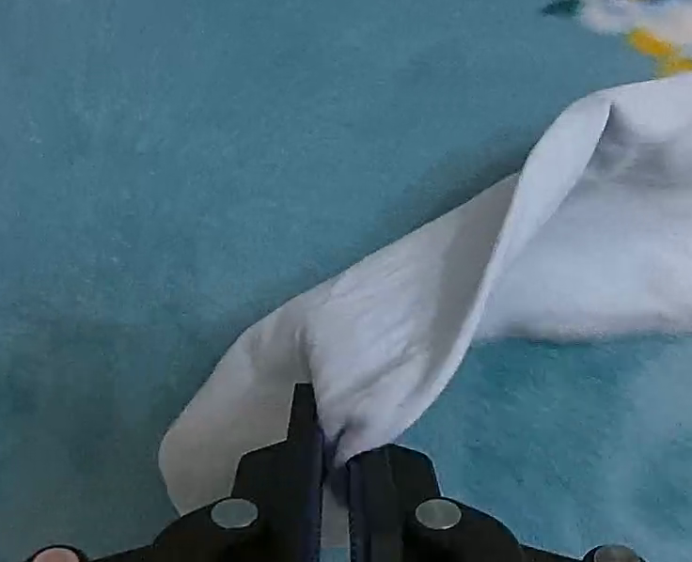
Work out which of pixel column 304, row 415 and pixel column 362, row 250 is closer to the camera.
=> pixel column 304, row 415
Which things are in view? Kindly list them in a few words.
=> Black gripper, pale cloth, teal patterned surface
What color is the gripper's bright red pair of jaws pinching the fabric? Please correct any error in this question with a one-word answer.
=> Black
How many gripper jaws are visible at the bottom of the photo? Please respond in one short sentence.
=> Two gripper jaws are visible.
